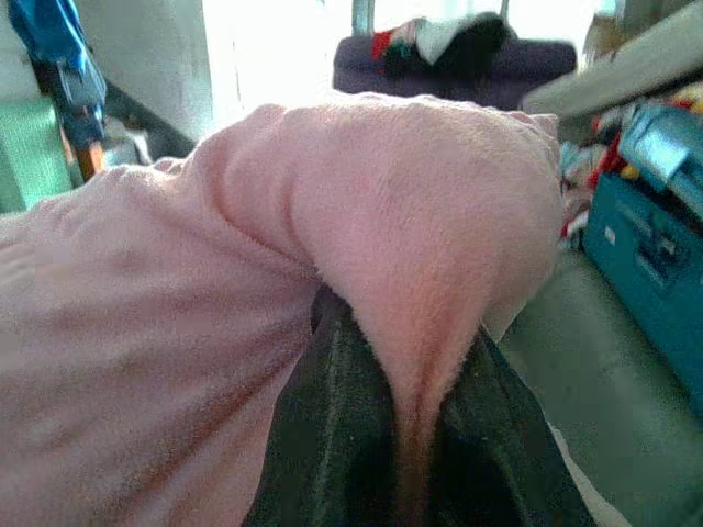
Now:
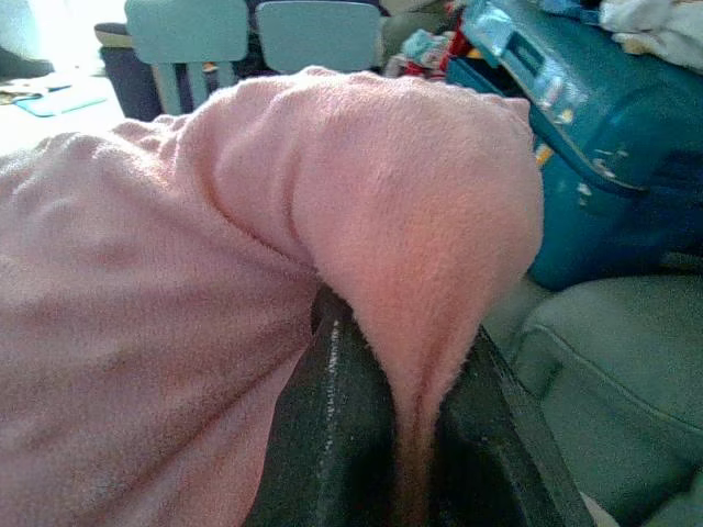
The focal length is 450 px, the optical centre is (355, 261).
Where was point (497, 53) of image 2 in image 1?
[663, 175]
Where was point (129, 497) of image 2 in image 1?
moved
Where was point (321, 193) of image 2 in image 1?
moved
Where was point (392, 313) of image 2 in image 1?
moved
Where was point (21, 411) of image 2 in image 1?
moved
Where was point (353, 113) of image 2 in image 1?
moved
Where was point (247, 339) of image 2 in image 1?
moved
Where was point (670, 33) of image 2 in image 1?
out of view
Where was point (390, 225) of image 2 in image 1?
moved
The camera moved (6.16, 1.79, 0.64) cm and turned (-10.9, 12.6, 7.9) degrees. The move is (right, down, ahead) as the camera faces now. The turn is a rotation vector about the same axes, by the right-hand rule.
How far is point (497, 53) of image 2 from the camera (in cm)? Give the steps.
Match in image 1: (663, 175)
Lens distortion: small
With the camera's turn undone = (663, 175) rotated by (10.9, -12.6, -7.9) degrees = (530, 63)
Disparity in x = 530 - 497 = 33 px
Pixels from centre = 530 - 355 = 175 px
Depth = (focal length × move right - pixels from centre × move ahead) / disparity = (450 × 6.16 - 175 × 0.64) / 33 = (2772 - 112) / 33 = 2660 / 33 = 80.6 cm
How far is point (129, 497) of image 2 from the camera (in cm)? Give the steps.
Match in image 1: it moved, so can't triangulate
Depth ≈ 8.2 cm
